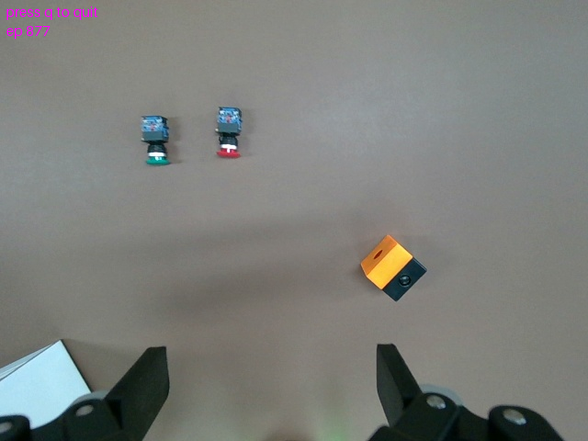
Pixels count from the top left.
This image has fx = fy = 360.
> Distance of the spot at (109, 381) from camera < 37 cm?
no
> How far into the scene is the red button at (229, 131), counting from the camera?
Estimated at 57.6 cm.
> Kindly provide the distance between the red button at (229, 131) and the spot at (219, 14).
The distance is about 19.4 cm.
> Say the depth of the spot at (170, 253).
64.6 cm, roughly.
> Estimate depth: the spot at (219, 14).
57.5 cm.
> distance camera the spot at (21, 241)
The camera is 65.5 cm from the spot at (21, 241).
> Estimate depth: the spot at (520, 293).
About 62.6 cm.
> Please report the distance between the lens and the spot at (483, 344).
Roughly 64.5 cm from the viewpoint.
